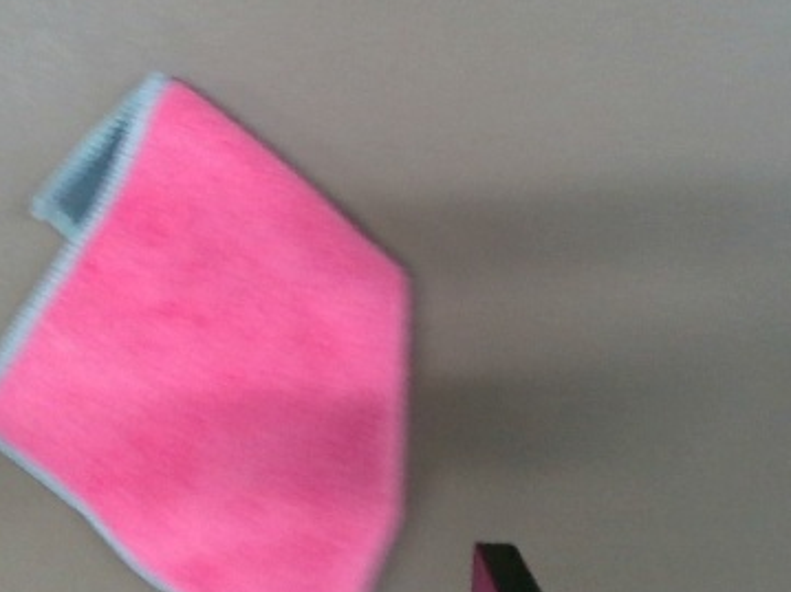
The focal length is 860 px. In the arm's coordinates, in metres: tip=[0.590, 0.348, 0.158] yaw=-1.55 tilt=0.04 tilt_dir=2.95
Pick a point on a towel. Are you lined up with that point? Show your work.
Towel: at (199, 377)
Going straight down, the gripper lands at: (255, 349)
Error right in the picture ~ -0.021 m
Error up in the picture ~ -0.012 m
Picture right, in the arm's axes = (cos(yaw), sin(yaw)) = (cos(-1.55), sin(-1.55)) = (0.021, -1.000)
Picture up, in the arm's axes = (-sin(yaw), cos(yaw)) = (1.000, 0.021)
Move = error right * picture right + error up * picture up = -0.021 * (0.021, -1.000) + (-0.012) * (1.000, 0.021) = (-0.012, 0.021) m
Goal = tip + move = (0.590, 0.348) + (-0.012, 0.021) = (0.578, 0.369) m
Length of the move = sqrt((-0.012)**2 + 0.021**2) = 0.024 m
Lined up (within 0.02 m)? 0.024 >= 0.02, so no
